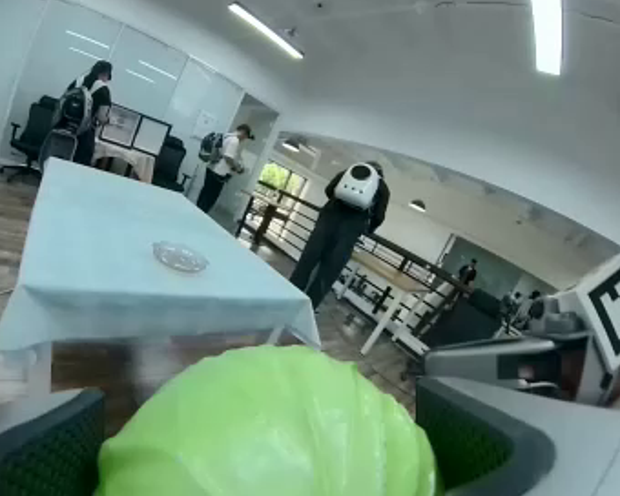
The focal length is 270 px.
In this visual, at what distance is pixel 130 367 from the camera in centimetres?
108.4

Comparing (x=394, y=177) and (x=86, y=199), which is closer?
(x=86, y=199)

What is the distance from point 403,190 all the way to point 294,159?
2.43 metres

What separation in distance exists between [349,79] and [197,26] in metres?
2.68

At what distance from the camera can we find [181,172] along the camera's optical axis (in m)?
4.33

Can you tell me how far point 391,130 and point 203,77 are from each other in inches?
122.66

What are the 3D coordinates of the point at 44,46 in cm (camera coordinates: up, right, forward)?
(265.9, -318.3, 201.2)

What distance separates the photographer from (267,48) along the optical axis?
4.42m

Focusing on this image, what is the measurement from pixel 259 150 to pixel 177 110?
1900 mm

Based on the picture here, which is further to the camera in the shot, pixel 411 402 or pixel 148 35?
pixel 148 35

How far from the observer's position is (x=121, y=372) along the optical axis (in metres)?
1.02

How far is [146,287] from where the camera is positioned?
0.51 m

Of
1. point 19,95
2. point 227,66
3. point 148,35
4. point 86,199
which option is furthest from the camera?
point 227,66

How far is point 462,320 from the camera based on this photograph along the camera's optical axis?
8.882 ft

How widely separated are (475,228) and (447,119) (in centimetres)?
221.7

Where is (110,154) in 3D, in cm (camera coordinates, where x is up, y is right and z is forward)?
(117.9, -236.2, 268.6)

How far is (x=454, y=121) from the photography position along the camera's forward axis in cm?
341.3

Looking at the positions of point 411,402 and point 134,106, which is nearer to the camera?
point 411,402

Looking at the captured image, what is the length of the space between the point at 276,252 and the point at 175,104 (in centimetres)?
300.6

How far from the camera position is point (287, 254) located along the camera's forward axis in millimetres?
4871

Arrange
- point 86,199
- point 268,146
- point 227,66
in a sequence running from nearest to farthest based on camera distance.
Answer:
1. point 86,199
2. point 227,66
3. point 268,146

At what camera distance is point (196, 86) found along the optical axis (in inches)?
153.40

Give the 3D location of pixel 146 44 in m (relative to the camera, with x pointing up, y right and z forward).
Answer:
(3.019, -2.222, 3.015)
